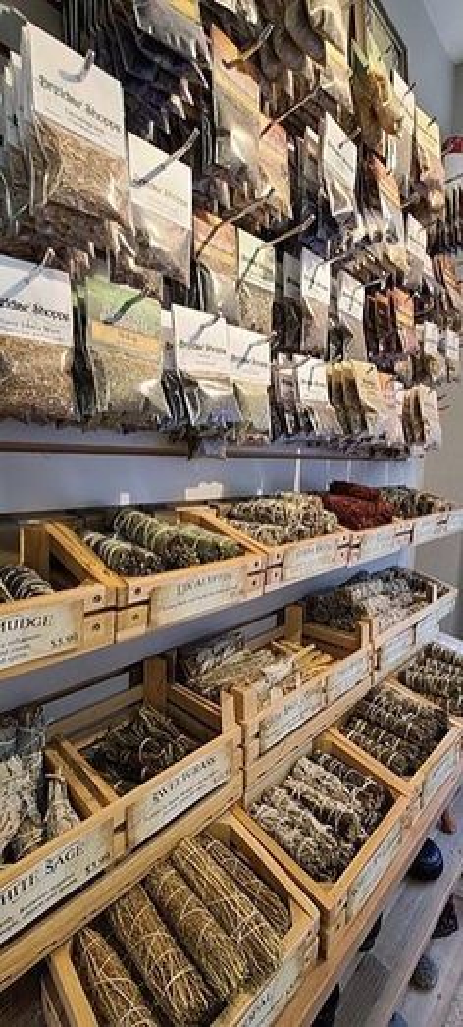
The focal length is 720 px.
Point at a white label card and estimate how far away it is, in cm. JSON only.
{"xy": [177, 796], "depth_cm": 80.0}
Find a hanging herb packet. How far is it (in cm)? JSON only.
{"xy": [75, 134], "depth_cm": 64.4}
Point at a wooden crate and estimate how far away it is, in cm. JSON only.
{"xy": [361, 864], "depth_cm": 92.7}
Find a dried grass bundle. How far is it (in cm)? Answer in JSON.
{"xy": [197, 931], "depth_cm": 75.6}
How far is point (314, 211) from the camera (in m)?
1.005
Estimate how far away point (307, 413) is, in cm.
106.2
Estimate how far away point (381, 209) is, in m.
1.158
